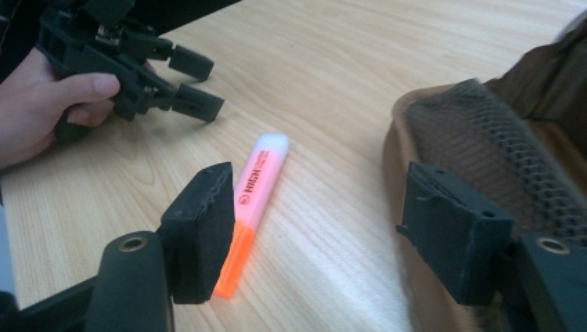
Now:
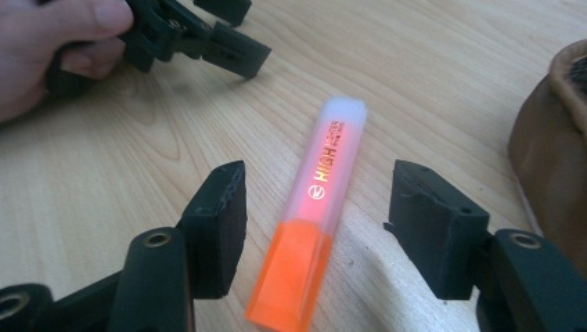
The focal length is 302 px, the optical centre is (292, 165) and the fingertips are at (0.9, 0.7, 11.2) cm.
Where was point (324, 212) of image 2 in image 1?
[248, 213]
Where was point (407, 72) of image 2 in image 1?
[326, 112]
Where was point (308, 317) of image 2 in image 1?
[233, 282]
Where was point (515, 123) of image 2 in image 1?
[384, 146]
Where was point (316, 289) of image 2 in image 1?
[240, 263]
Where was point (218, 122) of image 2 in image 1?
[183, 155]
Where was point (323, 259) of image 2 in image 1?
[246, 244]
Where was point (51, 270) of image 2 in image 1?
[57, 266]
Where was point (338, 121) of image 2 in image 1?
[265, 150]
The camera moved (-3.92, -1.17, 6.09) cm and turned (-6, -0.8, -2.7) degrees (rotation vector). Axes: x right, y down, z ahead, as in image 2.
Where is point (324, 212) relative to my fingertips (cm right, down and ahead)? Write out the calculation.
Match in image 1: (248, 213)
Lens distortion: small
With the camera's turn undone = (248, 213) rotated by (6, 0.8, 2.7) degrees = (251, 179)
Parallax in x = 251 − 324 = -73 px
Pixels from centre = 251 − 292 = -41 px
Depth = (focal length × move right − pixels from centre × move ahead) ÷ parallax = (302 × (-3.92) − (-41) × 6.09) ÷ (-73) = (-1183.84 − (-249.69)) ÷ (-73) = -934.15 ÷ (-73) = 12.8 cm
Right of the camera = (x − centre x) × depth ÷ focal length = (324 − 292) × 12.8 ÷ 302 = 1.4 cm
Down from the camera = (y − centre y) × depth ÷ focal length = (212 − 165) × 12.8 ÷ 302 = 2.0 cm
Offset = (right, down, depth) − fingertips = (1.4, 2.0, 12.8) − (0.9, 0.7, 11.2) = (0.5, 1.3, 1.6) cm
Between the fingers? maybe
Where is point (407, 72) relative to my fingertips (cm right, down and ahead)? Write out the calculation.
Match in image 1: (326, 112)
Lens distortion: small
With the camera's turn undone = (326, 112) rotated by (6, 0.8, 2.7) degrees = (334, 80)
Parallax in x = 334 − 407 = -73 px
Pixels from centre = 334 − 292 = 42 px
Depth = (focal length × move right − pixels from centre × move ahead) ÷ parallax = (302 × (-3.92) − 42 × 6.09) ÷ (-73) = (-1183.84 − 255.78) ÷ (-73) = -1439.62 ÷ (-73) = 19.7 cm
Right of the camera = (x − centre x) × depth ÷ focal length = (407 − 292) × 19.7 ÷ 302 = 7.5 cm
Down from the camera = (y − centre y) × depth ÷ focal length = (72 − 165) × 19.7 ÷ 302 = -6.1 cm
Offset = (right, down, depth) − fingertips = (7.5, -6.1, 19.7) − (0.9, 0.7, 11.2) = (6.6, -6.8, 8.5) cm
Between the fingers? no
